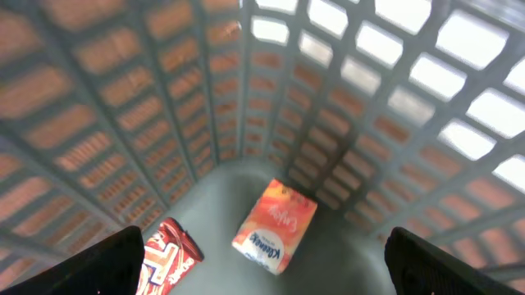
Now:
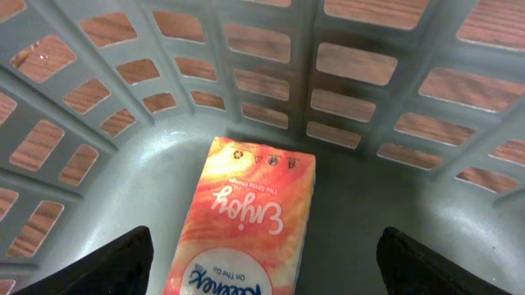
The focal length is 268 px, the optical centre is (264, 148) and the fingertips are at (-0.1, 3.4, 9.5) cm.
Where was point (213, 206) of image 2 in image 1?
[268, 210]
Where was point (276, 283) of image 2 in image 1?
[286, 252]
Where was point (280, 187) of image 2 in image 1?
[299, 213]
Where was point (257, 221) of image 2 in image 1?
[286, 224]
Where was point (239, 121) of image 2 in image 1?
[284, 175]
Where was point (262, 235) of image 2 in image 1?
[286, 230]
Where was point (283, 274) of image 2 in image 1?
[290, 249]
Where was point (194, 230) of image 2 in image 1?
[255, 218]
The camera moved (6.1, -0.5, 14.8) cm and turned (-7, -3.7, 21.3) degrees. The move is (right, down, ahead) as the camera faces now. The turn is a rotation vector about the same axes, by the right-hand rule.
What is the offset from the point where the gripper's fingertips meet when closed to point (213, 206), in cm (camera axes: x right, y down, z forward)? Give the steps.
In image 1: (268, 210)
Lens distortion: small
Without the rotation = (268, 210) rotated by (7, 3.7, -21.3) degrees = (301, 169)
Shift in x = 301 − 213 = 88 px
Pixels from centre = 301 − 264 = 37 px
Depth = (focal length × move right − pixels from centre × move ahead) ÷ shift = (268 × 6.1 − 37 × 14.8) ÷ 88 = (1634.8 − 547.6) ÷ 88 = 1087.2 ÷ 88 = 12.4 cm
Right of the camera = (x − centre x) × depth ÷ focal length = (213 − 264) × 12.4 ÷ 268 = -2.4 cm
Down from the camera = (y − centre y) × depth ÷ focal length = (206 − 148) × 12.4 ÷ 268 = 2.7 cm
From the fingertips = (right, down, depth) − fingertips = (-2.4, 2.7, 12.4) − (-0.1, 3.4, 9.5) = (-2.3, -0.7, 2.9) cm
Would closing now pinch that exact spot? no
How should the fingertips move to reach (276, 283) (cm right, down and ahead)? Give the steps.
In image 1: (286, 252)
Lens distortion: small
Without the rotation = (286, 252) rotated by (7, 3.7, -21.3) degrees = (332, 200)
Shift in y = 200 − 283 = -83 px
Pixels from centre = 200 − 148 = 52 px
Depth = (focal length × move down − pixels from centre × move ahead) ÷ shift = (268 × (-0.5) − 52 × 14.8) ÷ (-83) = (-134 − 769.6) ÷ (-83) = -903.6 ÷ (-83) = 10.9 cm
Right of the camera = (x − centre x) × depth ÷ focal length = (276 − 264) × 10.9 ÷ 268 = 0.5 cm
Down from the camera = (y − centre y) × depth ÷ focal length = (283 − 148) × 10.9 ÷ 268 = 5.5 cm
From the fingertips = (right, down, depth) − fingertips = (0.5, 5.5, 10.9) − (-0.1, 3.4, 9.5) = (0.6, 2.1, 1.4) cm
Would closing now pinch that exact spot? no
